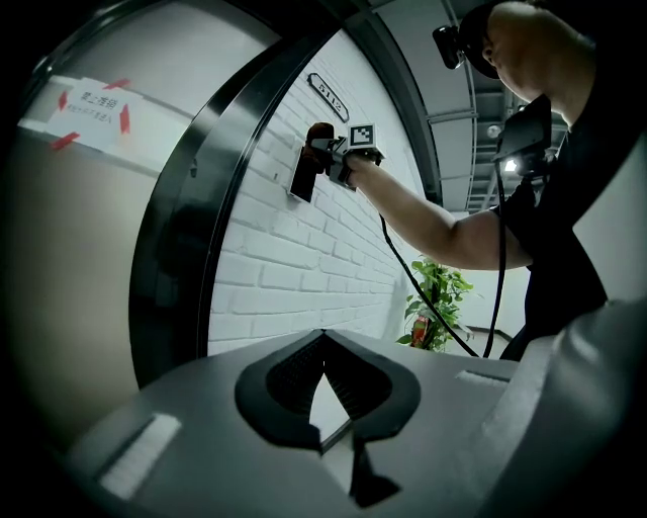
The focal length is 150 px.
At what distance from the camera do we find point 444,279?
117.1 centimetres

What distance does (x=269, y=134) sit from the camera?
31.8cm

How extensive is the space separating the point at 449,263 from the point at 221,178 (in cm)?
49.0

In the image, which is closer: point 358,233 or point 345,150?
point 345,150

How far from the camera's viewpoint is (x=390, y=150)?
1.068 metres

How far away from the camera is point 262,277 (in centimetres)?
34.4

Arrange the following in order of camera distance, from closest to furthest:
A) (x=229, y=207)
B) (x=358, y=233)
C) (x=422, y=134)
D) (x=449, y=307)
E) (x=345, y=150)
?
(x=229, y=207), (x=345, y=150), (x=358, y=233), (x=449, y=307), (x=422, y=134)

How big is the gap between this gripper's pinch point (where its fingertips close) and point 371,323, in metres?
0.887

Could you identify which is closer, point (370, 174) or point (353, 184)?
point (370, 174)

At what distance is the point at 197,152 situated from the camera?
184mm

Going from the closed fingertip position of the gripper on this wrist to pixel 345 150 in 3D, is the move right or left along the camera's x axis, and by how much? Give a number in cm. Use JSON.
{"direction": "right", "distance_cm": 4.0}

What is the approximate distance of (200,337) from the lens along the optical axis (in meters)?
0.223

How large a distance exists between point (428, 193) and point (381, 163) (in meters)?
3.389

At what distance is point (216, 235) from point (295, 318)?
308 mm

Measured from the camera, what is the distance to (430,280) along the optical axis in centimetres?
124.9

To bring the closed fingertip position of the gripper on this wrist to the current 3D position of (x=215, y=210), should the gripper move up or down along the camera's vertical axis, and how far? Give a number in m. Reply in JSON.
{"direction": "up", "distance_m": 0.135}

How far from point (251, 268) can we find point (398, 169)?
151.2 cm

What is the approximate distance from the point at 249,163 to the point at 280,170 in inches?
3.41

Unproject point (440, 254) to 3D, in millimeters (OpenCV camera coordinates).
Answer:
(249, -7, 283)

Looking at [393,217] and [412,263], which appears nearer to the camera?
[393,217]

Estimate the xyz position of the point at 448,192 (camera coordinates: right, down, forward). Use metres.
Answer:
(2.607, -1.367, 2.552)

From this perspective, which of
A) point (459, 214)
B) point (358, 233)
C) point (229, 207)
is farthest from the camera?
point (459, 214)

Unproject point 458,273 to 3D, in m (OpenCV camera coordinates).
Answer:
(1.171, 0.141, 1.079)

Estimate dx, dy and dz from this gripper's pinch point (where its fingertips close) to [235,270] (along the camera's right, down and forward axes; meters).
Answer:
(-0.196, -0.026, 0.184)

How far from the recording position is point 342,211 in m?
0.572

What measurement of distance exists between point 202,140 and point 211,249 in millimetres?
199

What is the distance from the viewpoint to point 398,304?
138.4 cm
